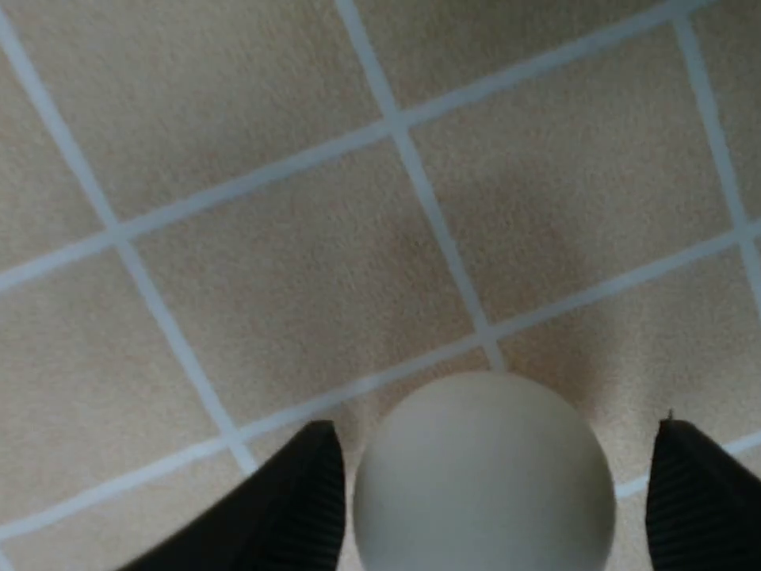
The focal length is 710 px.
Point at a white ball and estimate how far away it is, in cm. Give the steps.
Pixel: (485, 488)
Edge pixels: (357, 471), (609, 471)
Size in the image = 609 - 357 = 252 px
Actual size ≈ 3.4 cm
Depth = focal length * actual size / size in the image = 710 * 3.4 / 252 = 9.6 cm
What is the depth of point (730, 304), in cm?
12.4
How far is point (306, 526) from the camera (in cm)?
9.4
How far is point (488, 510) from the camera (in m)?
0.088
